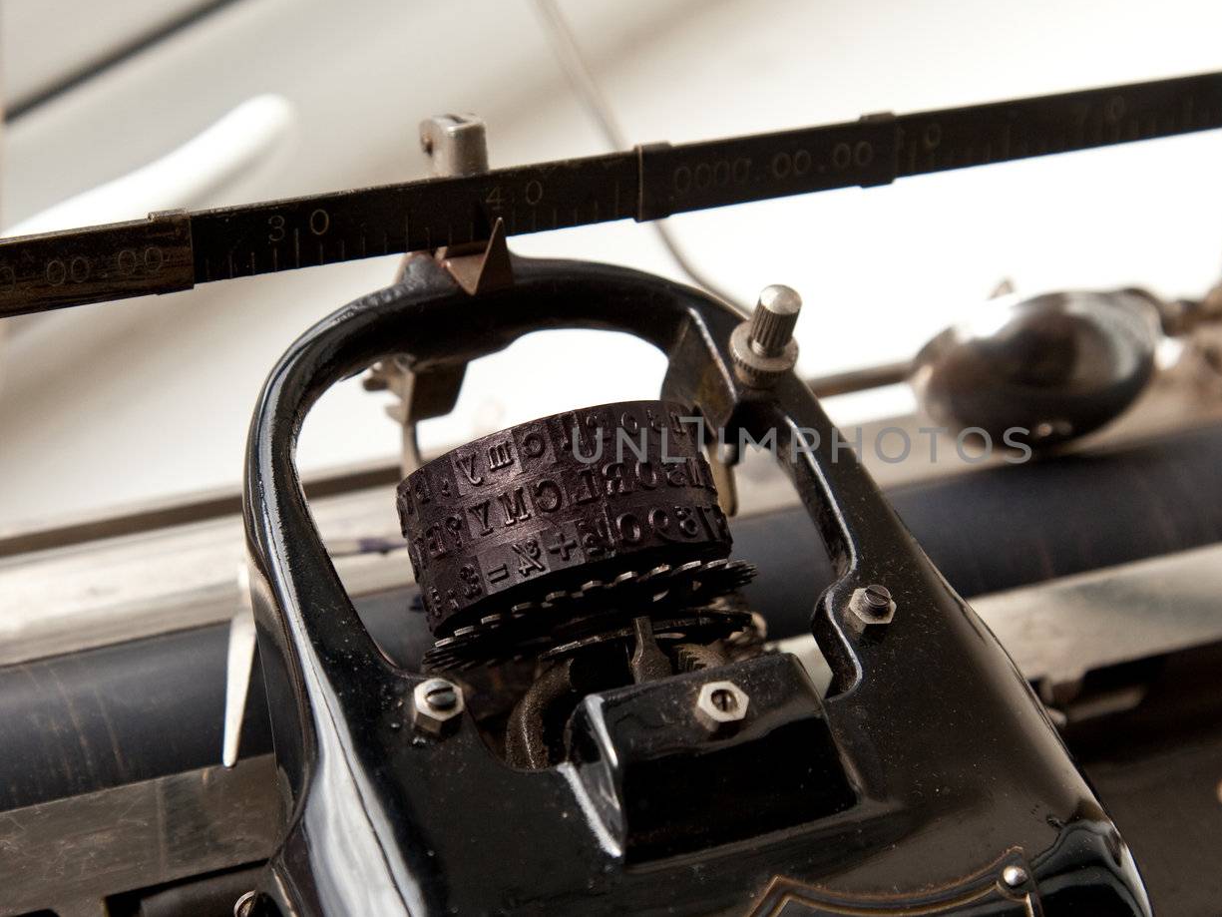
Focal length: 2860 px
Q: Of the two, the screw on typewriter body @ (766, 338) and the chrome metal part @ (1037, 365), which one is farther back?
A: the chrome metal part
Q: check: width of the typewriter type ball @ (571, 539) < 3.2in?
A: yes
